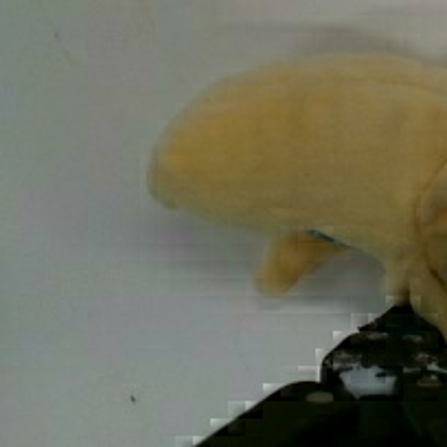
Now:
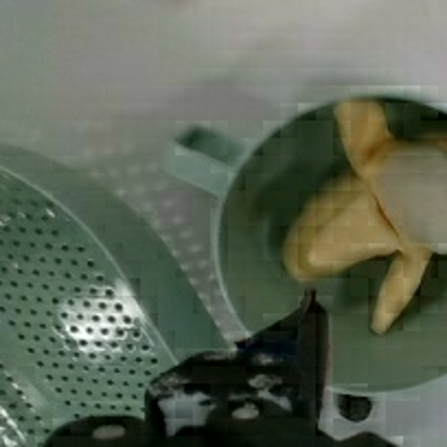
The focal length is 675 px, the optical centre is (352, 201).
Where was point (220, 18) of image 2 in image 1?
out of view
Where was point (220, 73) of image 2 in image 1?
out of view
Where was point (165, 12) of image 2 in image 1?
out of view
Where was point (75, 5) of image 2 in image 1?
out of view
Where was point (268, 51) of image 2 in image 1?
out of view
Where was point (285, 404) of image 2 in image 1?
on the gripper
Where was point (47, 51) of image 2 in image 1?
out of view
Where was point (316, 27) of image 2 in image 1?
out of view
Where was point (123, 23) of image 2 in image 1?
out of view
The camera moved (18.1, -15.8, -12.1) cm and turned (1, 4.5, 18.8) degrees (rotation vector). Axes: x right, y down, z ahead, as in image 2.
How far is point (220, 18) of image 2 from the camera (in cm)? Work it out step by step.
Same point in image 1: out of view, so can't triangulate
Depth ≈ 35.1 cm
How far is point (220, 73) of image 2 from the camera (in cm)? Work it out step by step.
Same point in image 1: out of view, so can't triangulate
Depth ≈ 34.7 cm
